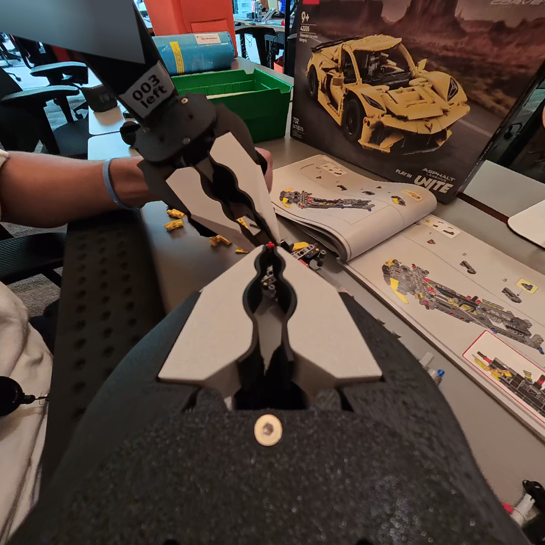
Depth of the spot at (435, 36) minus depth of the spot at (40, 458)?

Around 11.0 cm deeper.

Give the depth of the spot at (359, 33) relative to the camera.

It's about 35.8 cm away.

Distance of the spot at (243, 262) from the lens?

Approximately 11.5 cm.

how about the spot at (192, 378), is it farther than 5 cm from the camera
Reply YES or NO.

YES

